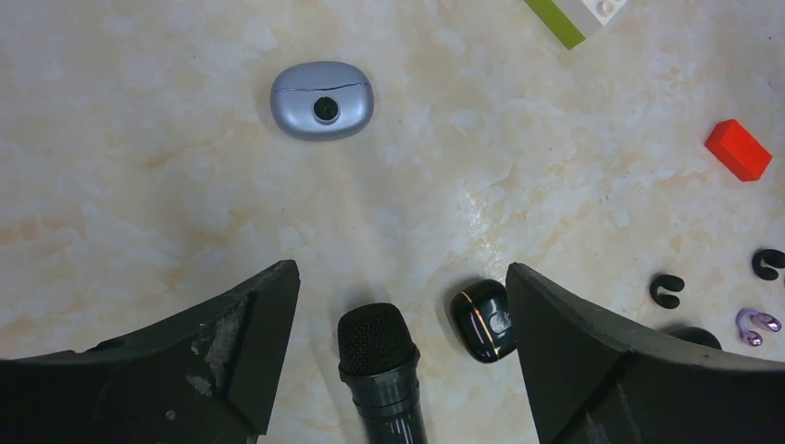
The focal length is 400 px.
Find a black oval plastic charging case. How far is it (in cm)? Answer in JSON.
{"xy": [478, 307], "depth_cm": 26.1}
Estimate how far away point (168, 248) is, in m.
0.245
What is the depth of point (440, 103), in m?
0.283
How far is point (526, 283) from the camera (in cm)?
12.5
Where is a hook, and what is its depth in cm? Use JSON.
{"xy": [764, 319], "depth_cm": 32.7}
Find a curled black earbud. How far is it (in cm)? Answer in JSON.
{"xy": [671, 282], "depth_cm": 31.0}
